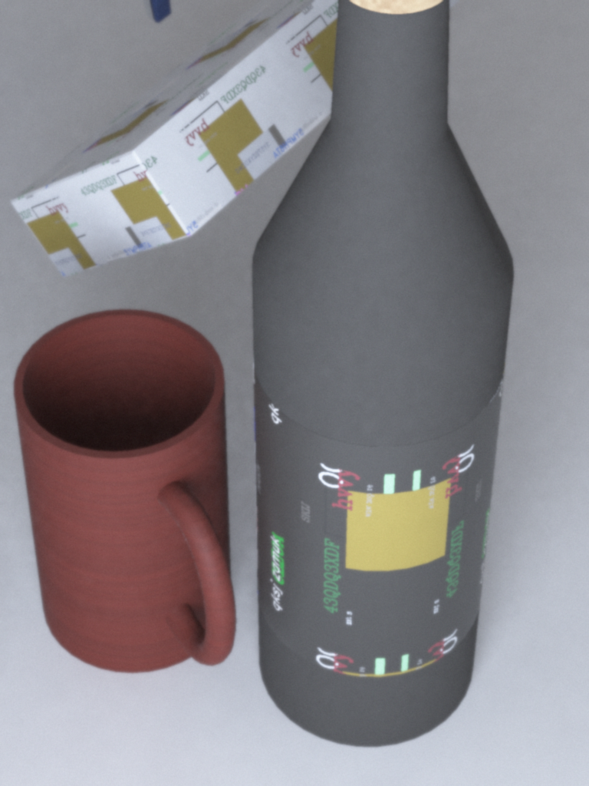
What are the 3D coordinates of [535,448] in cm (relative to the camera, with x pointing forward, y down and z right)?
(80.1, 2.2, 9.4)

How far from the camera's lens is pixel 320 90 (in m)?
0.760

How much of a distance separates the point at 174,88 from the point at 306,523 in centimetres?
22.1

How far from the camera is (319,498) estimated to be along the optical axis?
2.031ft

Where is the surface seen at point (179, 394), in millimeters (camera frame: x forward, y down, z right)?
(711, 0, -40)

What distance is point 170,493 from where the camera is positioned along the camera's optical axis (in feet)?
2.154

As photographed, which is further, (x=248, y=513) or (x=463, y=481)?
(x=248, y=513)

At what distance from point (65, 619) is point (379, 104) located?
25.7 centimetres

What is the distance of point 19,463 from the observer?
79.5 cm

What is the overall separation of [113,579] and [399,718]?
107 millimetres

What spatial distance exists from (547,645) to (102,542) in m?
0.169

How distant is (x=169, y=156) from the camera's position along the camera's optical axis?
716 millimetres

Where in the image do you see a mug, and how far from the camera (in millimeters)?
(129, 499), 660 millimeters

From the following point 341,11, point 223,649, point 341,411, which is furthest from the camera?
point 223,649

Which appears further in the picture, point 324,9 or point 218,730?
point 324,9

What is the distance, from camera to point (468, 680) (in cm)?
71.6

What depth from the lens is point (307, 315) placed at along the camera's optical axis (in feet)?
1.882

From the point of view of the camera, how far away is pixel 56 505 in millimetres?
672
